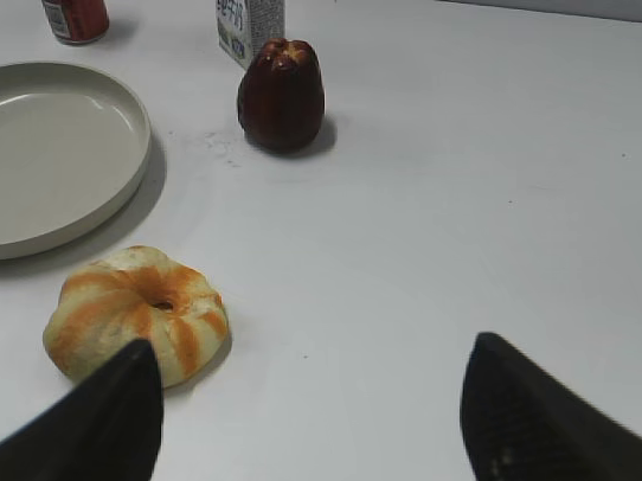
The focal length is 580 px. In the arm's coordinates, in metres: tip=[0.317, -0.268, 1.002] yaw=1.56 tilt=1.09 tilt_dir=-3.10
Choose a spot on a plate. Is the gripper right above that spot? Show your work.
Plate: pixel (29, 154)
Spot straight below the gripper: below the image
Gap right in the image: about -0.245 m
Gap up in the image: about 0.313 m
Image right, in the arm's axes = (cos(yaw), sin(yaw)) = (cos(1.56), sin(1.56)) = (0.011, 1.000)
Image up, in the arm's axes = (-sin(yaw), cos(yaw)) = (-1.000, 0.011)
Move = gap right * image right + gap up * image up = -0.245 * (0.011, 1.000) + 0.313 * (-1.000, 0.011) = (-0.316, -0.242) m
Target = tip + move = (0.317, -0.268) + (-0.316, -0.242) = (0.001, -0.510) m
Distance to move = sqrt((-0.316)^2 + (-0.242)^2) = 0.398 m
Lined up (within 0.02 m)? 0.398 >= 0.02, so no
